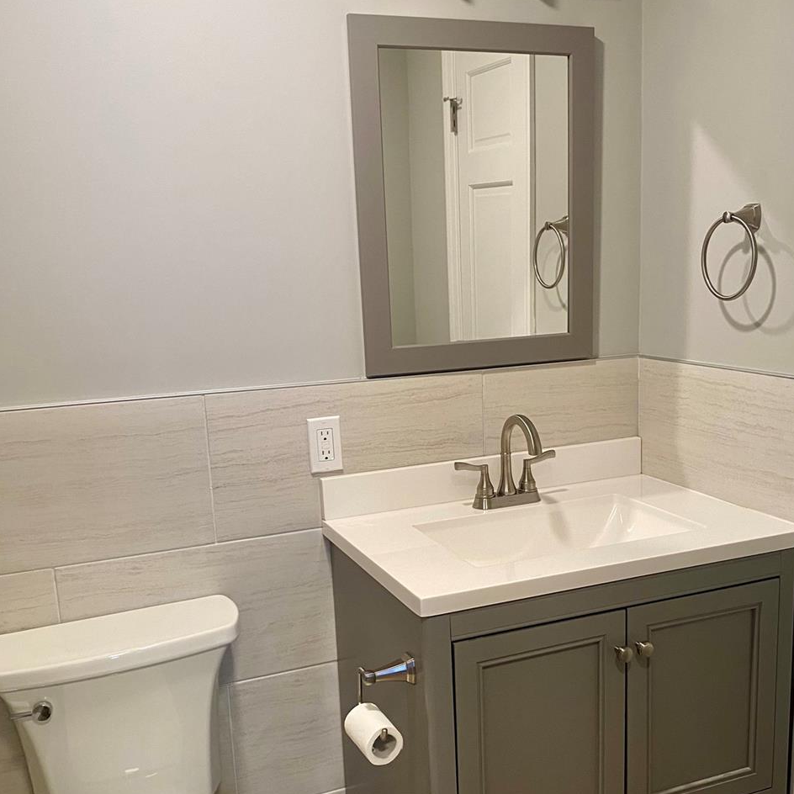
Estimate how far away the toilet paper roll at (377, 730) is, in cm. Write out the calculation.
Opposite edges: (351, 708), (395, 760)
Physical size ~ 11.4 cm
Size in pixels = sqrt((395 - 351)**2 + (760 - 708)**2) = 68 px
Focal length ~ 970 px
Distance = focal length * physical size / size in pixels = 970 * 11.4 / 68 = 162.6 cm
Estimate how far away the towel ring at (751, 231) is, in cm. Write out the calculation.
Opposite edges: (735, 209), (728, 303)
Physical size ~ 18.1 cm
Size in pixels = sqrt((735 - 728)**2 + (303 - 209)**2) = 94 px
Distance = focal length * physical size / size in pixels = 970 * 18.1 / 94 = 186.8 cm
